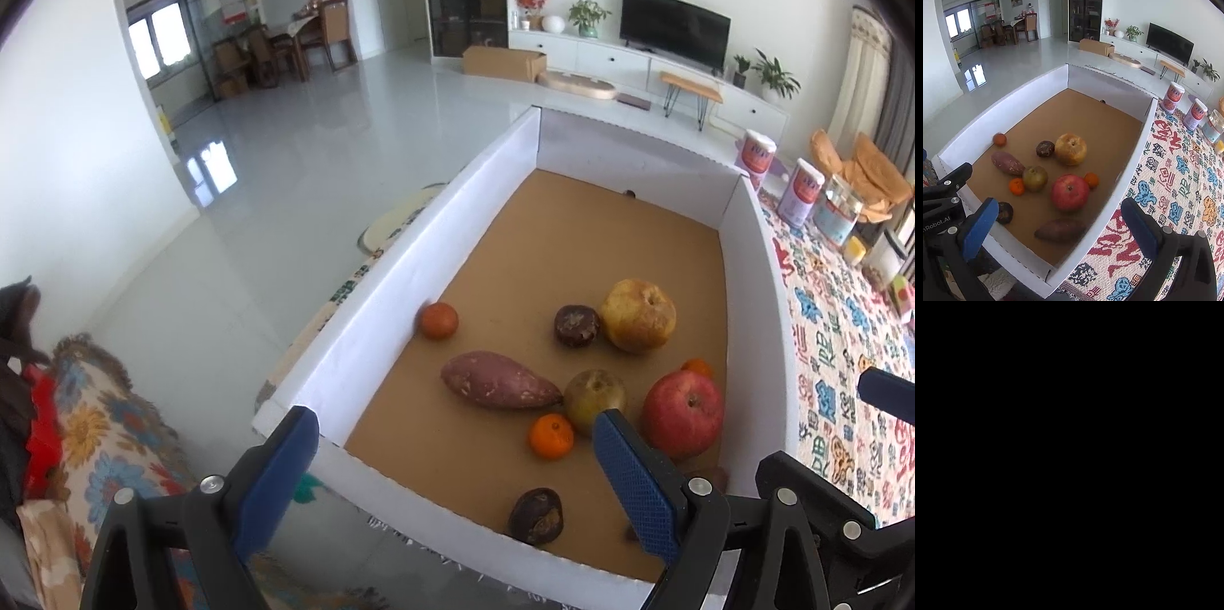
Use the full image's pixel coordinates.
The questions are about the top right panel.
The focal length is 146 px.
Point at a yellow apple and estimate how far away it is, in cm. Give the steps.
Location: (1070, 148)
Endpoints: (1070, 133), (1070, 165)
Span in pixels = 165 - 133 = 32 px
Real span ≈ 6.4 cm
Distance from the camera = focal length × real span / span in pixels = 146 × 6.4 / 32 = 29.2 cm
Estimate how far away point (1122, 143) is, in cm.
33.9
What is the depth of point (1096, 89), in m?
0.407
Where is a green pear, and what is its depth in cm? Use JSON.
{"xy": [1034, 178], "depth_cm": 24.9}
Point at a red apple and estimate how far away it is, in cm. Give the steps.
Location: (1070, 192)
Endpoints: (1065, 211), (1074, 174)
Span in pixels = √((1074 - 1065)² + (211 - 174)²) = 38 px
Real span ≈ 6.0 cm
Distance from the camera = focal length × real span / span in pixels = 146 × 6.0 / 38 = 23.1 cm
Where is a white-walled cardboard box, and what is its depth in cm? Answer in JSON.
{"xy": [1033, 84], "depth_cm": 33.4}
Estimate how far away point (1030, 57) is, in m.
2.087
